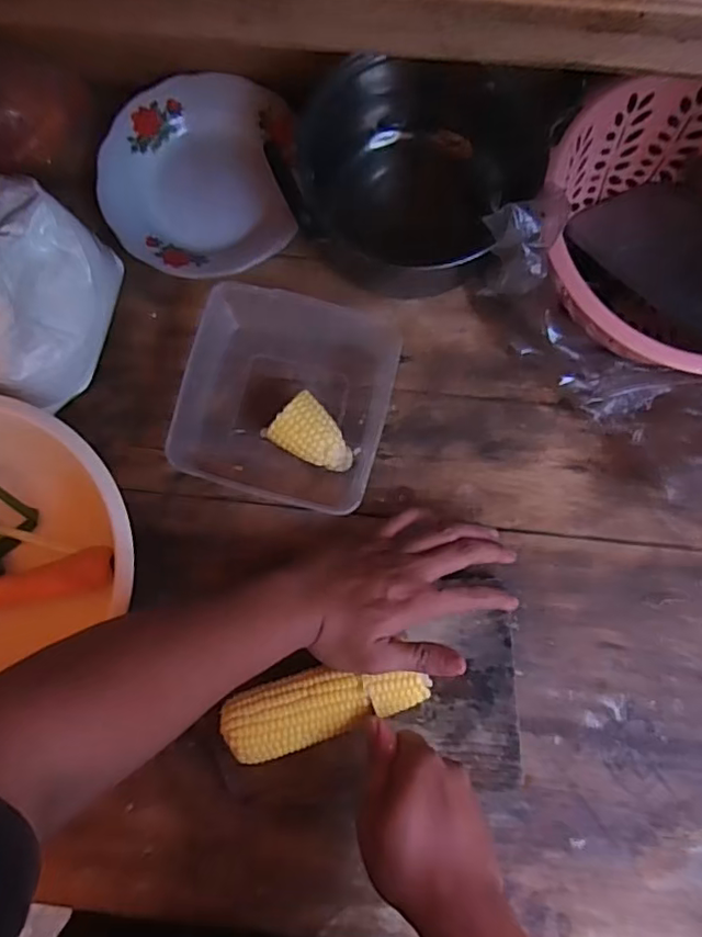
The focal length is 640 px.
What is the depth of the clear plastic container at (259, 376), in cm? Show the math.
Edges: (315, 298), (259, 498)
Actual size ≈ 17.1 cm
Apparent size = sqrt((315 - 259)^2 + (498 - 298)^2) = 208 px
Distance from the camera = focal length * actual size / apparent size = 640 * 17.1 / 208 = 52.6 cm
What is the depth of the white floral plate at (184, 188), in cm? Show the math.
Edges: (196, 74), (196, 279)
Actual size ≈ 17.9 cm
Apparent size = 279 - 74 = 205 px
Distance from the camera = focal length * actual size / apparent size = 640 * 17.9 / 205 = 55.9 cm
